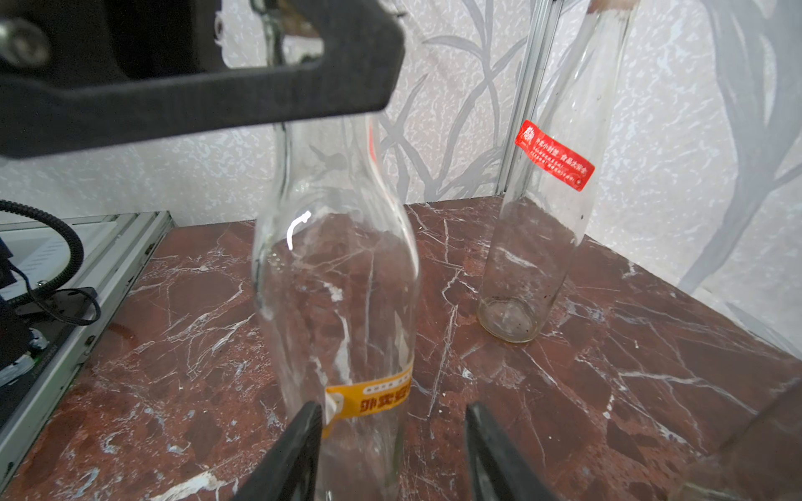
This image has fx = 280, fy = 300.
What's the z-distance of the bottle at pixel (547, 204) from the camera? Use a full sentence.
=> Along the camera's viewing axis, the bottle at pixel (547, 204) is 9.2 inches out.
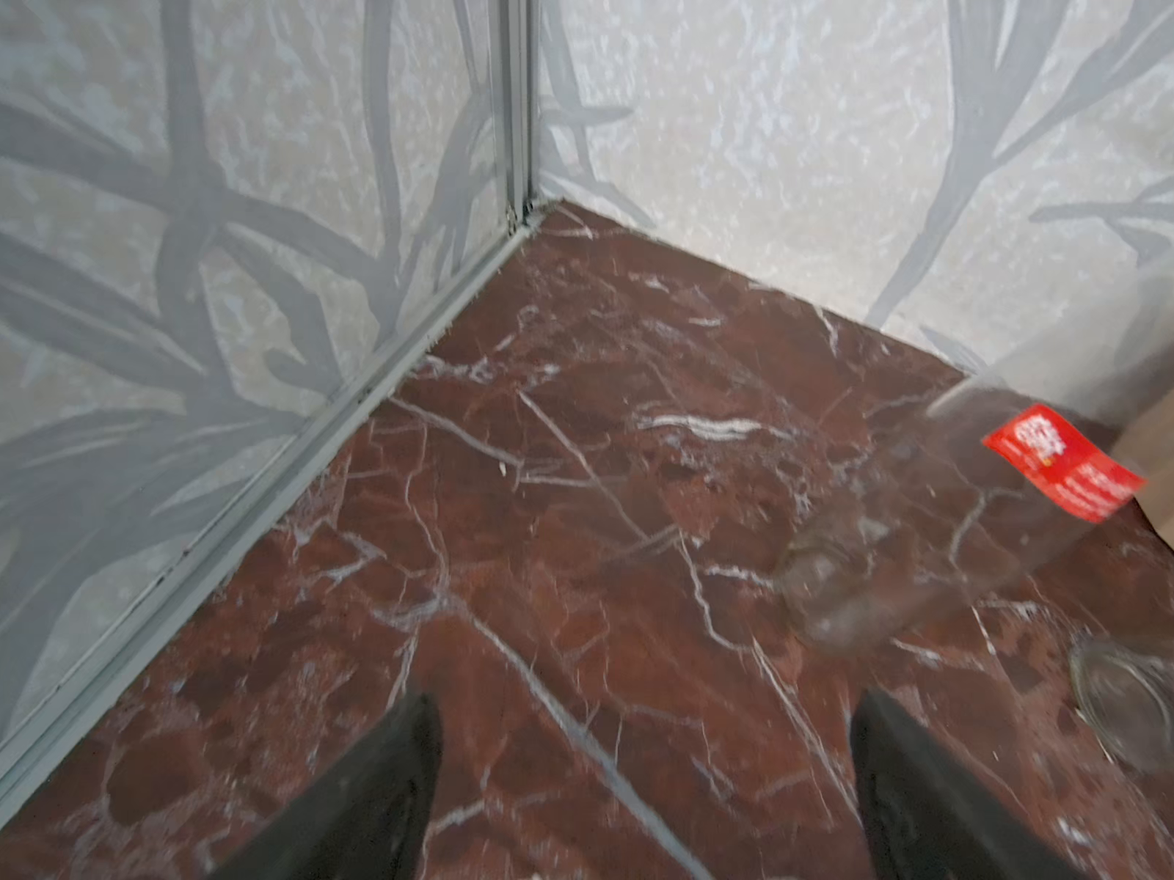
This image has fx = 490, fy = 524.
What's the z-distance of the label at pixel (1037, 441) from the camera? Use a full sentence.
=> Along the camera's viewing axis, the label at pixel (1037, 441) is 6.2 inches out.
